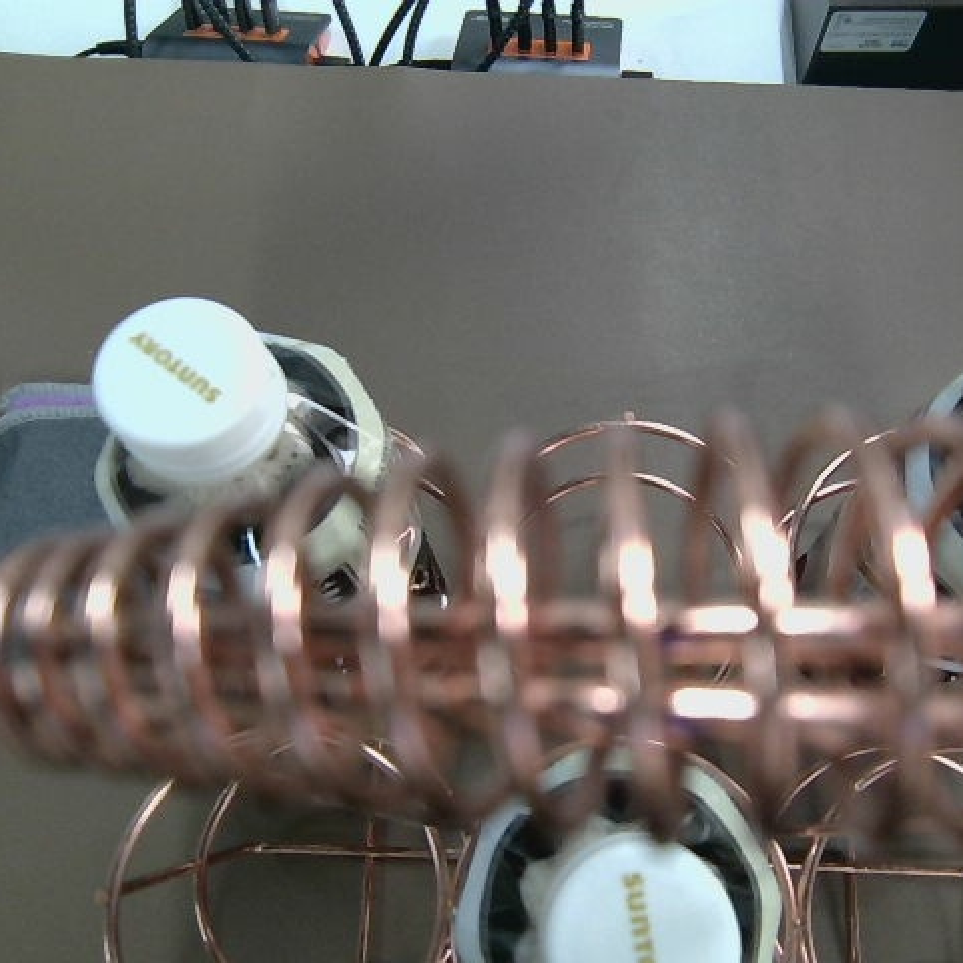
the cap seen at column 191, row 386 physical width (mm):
30
